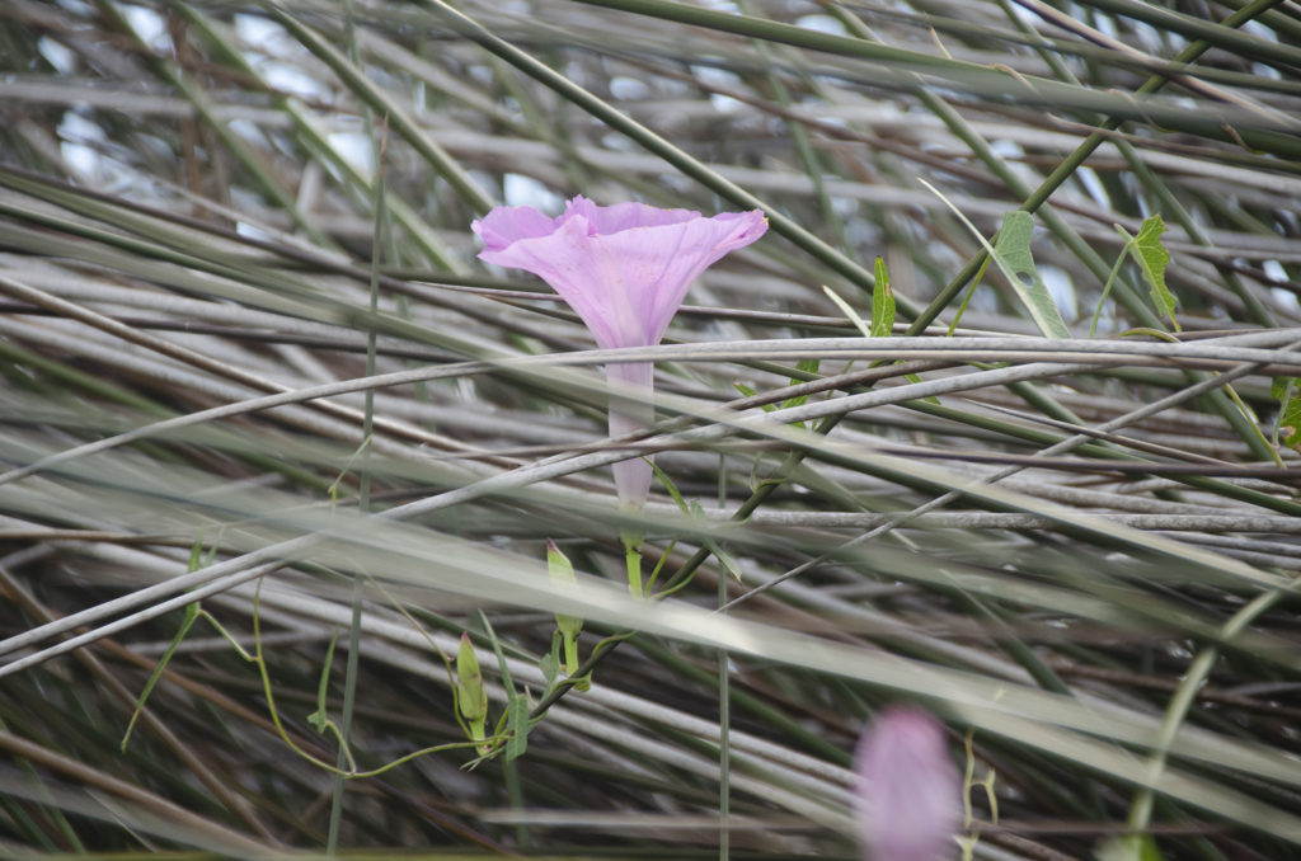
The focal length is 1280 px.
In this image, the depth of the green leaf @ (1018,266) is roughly 25.3 cm.
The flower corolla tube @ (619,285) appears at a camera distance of 26.8 cm.
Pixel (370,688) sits 37.2 cm from the camera.
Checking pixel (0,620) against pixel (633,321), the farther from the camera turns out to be pixel (0,620).
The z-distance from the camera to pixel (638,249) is 26.1 cm.
